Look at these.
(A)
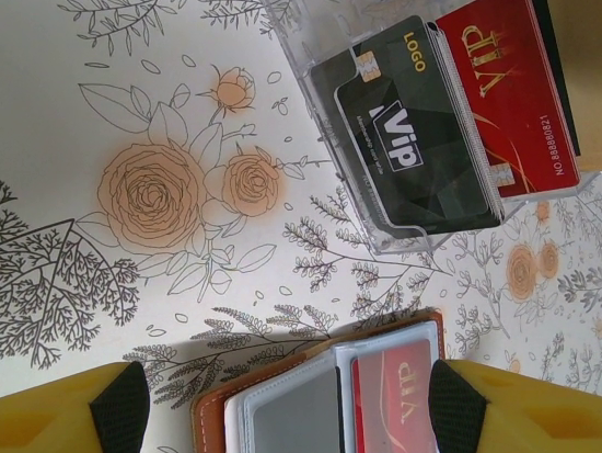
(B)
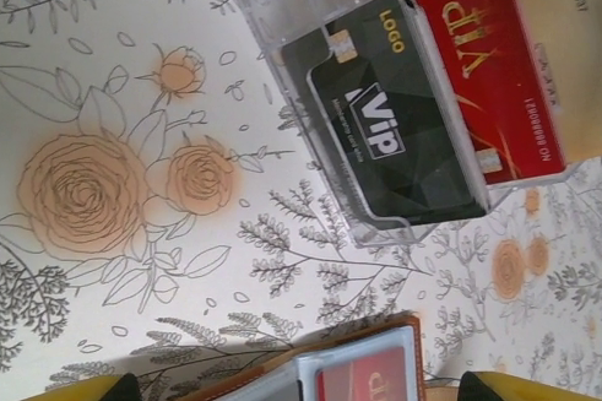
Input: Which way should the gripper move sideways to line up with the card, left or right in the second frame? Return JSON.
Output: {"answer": "right"}
